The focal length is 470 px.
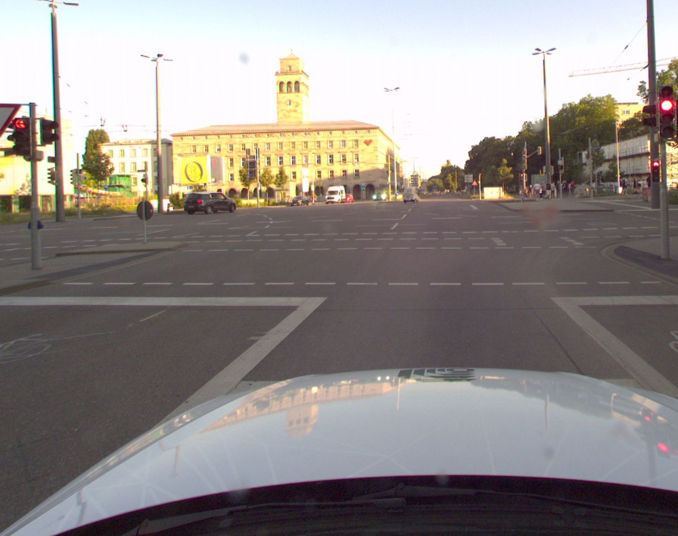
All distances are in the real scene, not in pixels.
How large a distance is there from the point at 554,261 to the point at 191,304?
22.7 ft

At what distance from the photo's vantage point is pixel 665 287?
655cm

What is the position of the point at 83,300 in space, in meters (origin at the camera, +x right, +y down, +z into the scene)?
(-3.58, 0.38, 7.82)

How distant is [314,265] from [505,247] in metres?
5.00

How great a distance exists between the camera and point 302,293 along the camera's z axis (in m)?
7.48

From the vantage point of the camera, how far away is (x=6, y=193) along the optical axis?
68431mm

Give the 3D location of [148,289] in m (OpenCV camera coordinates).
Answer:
(-2.96, 0.26, 8.49)

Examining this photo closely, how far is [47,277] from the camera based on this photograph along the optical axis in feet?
33.0

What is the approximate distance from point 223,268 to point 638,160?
7102cm

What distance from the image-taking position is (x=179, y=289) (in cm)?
823

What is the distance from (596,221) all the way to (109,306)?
54.2ft

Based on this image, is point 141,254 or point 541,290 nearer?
point 541,290

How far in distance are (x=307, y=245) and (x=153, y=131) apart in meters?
31.9

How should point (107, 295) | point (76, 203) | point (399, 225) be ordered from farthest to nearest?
point (76, 203), point (399, 225), point (107, 295)

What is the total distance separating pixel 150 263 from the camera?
449 inches

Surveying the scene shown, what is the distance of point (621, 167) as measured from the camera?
202ft

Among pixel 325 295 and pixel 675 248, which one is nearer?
pixel 325 295

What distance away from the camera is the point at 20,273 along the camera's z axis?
11.3 metres

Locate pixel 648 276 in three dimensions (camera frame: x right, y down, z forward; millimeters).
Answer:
(5333, 211, 7358)

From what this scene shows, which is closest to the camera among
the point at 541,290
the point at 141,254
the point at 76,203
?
the point at 541,290

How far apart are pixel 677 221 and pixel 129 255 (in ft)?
59.3

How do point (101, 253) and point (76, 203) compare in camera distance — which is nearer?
point (101, 253)

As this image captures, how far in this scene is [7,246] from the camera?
19324 mm
